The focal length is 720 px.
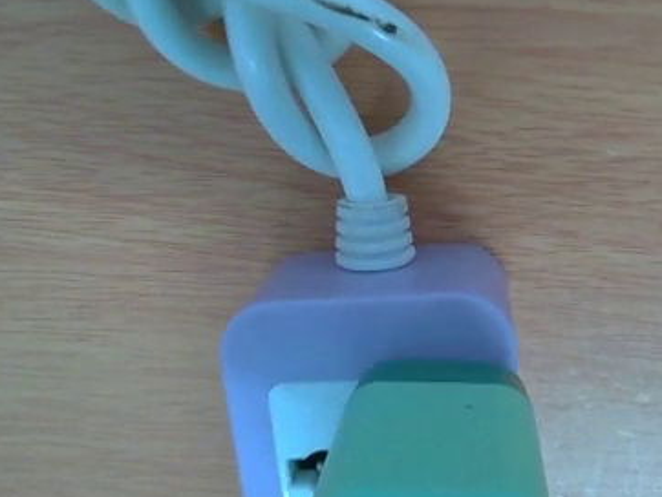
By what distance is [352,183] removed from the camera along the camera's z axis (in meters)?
0.125

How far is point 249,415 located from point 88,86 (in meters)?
0.072

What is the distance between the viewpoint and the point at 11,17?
5.70 inches

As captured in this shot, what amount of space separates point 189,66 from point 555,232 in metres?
0.072

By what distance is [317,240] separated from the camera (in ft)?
0.472

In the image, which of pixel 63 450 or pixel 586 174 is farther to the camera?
pixel 63 450

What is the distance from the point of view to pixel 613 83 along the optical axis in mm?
126

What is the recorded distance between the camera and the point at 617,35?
12.5 cm

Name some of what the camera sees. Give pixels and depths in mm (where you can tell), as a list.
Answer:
- purple power strip (368, 307): 109 mm
- white cord (258, 6)

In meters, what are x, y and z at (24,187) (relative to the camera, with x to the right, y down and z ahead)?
(-0.060, -0.012, 0.153)

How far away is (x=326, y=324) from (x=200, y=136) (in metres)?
0.052

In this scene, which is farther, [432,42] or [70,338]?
[70,338]

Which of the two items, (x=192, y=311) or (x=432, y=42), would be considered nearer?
(x=432, y=42)

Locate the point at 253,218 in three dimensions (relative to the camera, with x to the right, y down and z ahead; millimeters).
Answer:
(-15, -6, 145)

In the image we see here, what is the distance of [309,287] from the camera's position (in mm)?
117

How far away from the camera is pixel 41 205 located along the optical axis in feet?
0.502

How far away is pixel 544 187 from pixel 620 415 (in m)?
0.051

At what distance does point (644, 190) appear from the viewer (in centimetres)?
12.9
